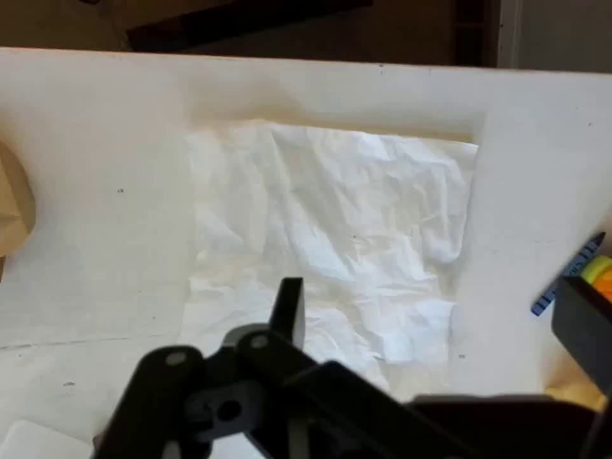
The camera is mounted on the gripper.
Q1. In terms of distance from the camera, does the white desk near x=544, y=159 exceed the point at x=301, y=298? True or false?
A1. True.

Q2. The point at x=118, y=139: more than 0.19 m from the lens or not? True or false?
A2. True.

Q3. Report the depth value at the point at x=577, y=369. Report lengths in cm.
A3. It's 38 cm away.

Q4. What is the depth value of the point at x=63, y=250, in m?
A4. That's 0.31 m.

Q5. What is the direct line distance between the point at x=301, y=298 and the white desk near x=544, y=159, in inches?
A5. It's about 11 in.

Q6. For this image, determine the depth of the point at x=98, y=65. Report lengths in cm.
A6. The camera is 29 cm from the point at x=98, y=65.

